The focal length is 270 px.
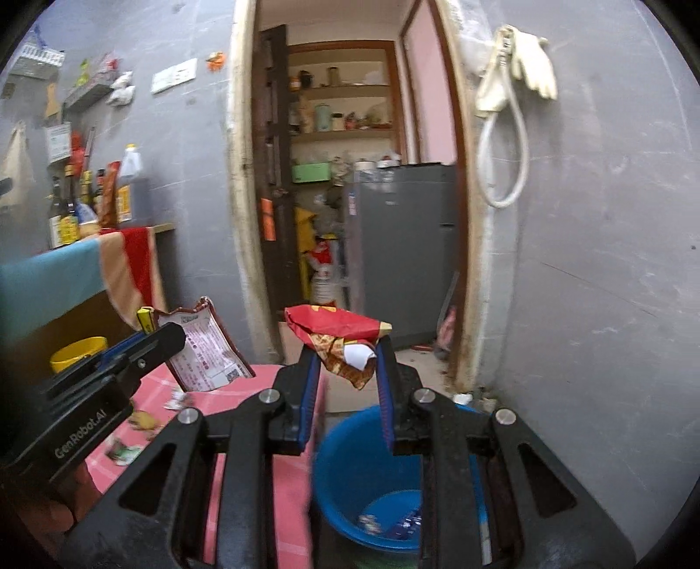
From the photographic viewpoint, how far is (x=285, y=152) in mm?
1395

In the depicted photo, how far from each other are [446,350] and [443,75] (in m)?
1.372

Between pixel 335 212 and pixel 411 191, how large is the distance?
27.32 inches

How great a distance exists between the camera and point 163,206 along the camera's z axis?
2.161 ft

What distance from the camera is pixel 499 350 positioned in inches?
32.49

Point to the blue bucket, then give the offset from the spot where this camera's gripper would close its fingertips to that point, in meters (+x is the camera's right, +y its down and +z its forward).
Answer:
[350, 460], offset (0.008, 0.258, 0.233)

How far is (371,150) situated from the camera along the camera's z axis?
186.0 centimetres

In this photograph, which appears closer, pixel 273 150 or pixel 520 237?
pixel 520 237

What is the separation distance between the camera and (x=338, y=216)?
1.656 m

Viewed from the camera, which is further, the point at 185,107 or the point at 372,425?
the point at 185,107

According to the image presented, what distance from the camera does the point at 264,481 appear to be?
0.149 feet

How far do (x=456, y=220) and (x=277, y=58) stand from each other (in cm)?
143.5

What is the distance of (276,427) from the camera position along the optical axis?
65mm

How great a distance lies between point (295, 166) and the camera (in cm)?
167.9

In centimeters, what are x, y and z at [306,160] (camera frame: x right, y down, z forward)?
(-28.4, -86.3, 183.7)

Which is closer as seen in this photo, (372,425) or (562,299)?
(372,425)

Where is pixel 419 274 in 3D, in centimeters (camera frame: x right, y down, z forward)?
(32.5, -1.5, 114.0)

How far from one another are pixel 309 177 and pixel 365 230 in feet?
2.801
